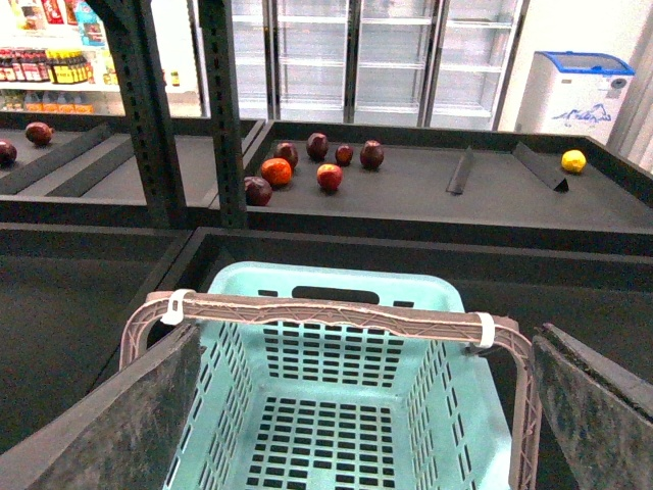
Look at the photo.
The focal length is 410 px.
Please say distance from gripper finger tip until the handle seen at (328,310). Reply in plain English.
The Euclidean distance from the gripper fingertips to the handle seen at (328,310) is 0.168 metres.
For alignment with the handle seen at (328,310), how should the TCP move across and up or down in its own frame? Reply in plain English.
In the tool frame, pointing the fingers straight at the handle seen at (328,310) calls for a shift of 0.007 metres left and 0.100 metres down.
